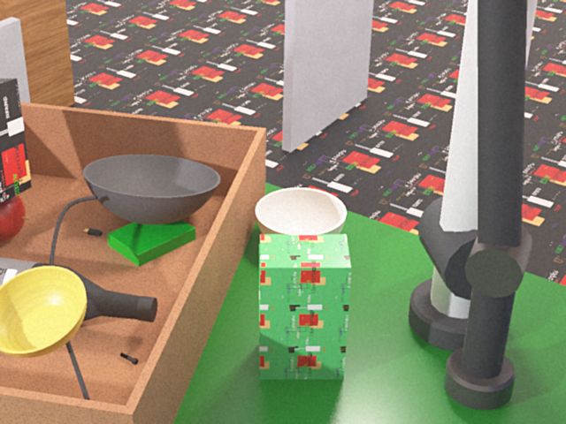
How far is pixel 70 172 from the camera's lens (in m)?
1.51

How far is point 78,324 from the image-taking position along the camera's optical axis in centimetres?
102.9

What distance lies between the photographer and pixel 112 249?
4.449 feet

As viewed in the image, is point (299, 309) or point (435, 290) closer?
point (299, 309)

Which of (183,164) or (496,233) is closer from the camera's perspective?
(496,233)

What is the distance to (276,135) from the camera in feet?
11.07

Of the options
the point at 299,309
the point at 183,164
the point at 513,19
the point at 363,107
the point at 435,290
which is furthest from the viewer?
the point at 363,107

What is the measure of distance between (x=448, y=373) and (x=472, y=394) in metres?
0.04

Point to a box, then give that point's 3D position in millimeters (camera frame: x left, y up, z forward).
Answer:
(303, 306), at (-23, -104, 1086)

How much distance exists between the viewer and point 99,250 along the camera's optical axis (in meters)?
1.35

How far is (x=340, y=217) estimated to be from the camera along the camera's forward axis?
4.505 ft

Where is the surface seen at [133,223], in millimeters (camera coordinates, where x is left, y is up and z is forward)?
(207, -17, 1375)

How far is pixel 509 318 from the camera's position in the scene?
1065mm

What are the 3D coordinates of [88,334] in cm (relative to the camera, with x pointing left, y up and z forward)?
(23.5, -14.9, 119.9)

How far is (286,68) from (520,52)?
224.6 cm

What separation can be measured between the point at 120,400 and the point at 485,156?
1.578 feet

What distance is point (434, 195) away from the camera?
120.18 inches

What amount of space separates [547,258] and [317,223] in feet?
5.04
